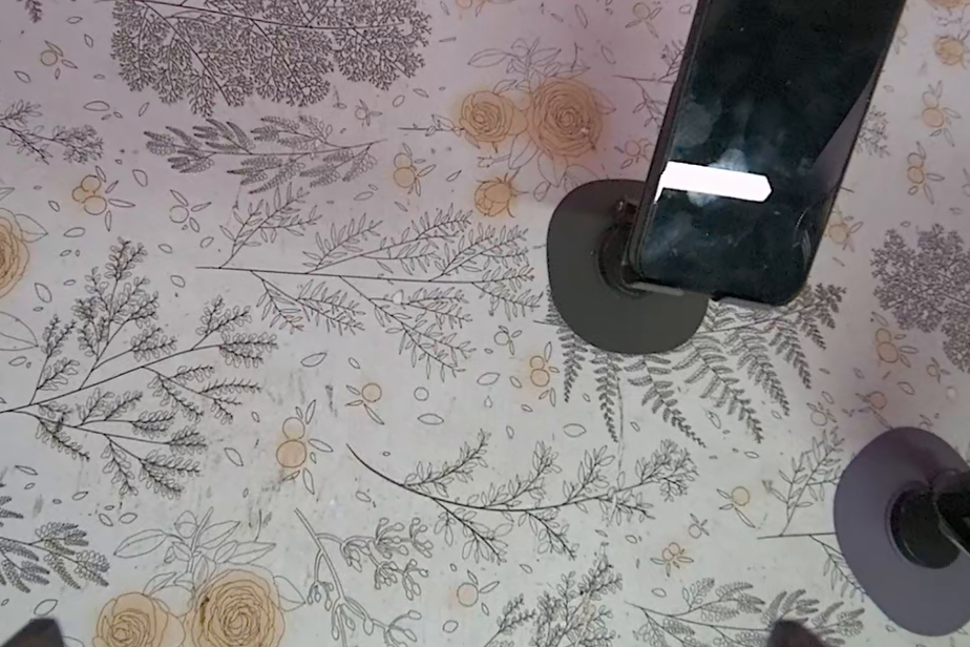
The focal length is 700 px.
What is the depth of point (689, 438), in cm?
32.1
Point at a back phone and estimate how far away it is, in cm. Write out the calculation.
Location: (786, 77)
Edge pixels: (682, 56), (867, 110)
Apparent size = sqrt((867 - 682)**2 + (110 - 56)**2) = 193 px
Physical size ~ 7.0 cm
Distance from the camera = focal length * physical size / apparent size = 700 * 7.0 / 193 = 25.4 cm
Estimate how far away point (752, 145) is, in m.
0.255
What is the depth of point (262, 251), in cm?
31.6
